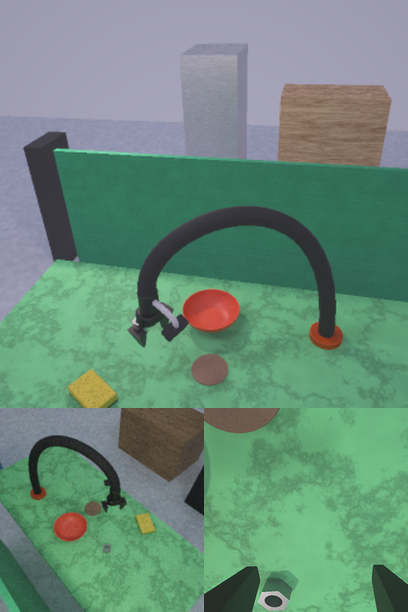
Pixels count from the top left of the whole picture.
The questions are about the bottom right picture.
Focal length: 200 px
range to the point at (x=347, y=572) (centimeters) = 26.3
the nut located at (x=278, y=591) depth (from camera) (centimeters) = 26.5
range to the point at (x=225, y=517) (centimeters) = 24.5
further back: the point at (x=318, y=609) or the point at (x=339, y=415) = point at (x=318, y=609)
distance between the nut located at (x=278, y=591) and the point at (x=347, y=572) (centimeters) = 9.5
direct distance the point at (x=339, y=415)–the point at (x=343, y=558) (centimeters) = 16.8
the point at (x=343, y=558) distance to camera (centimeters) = 25.3
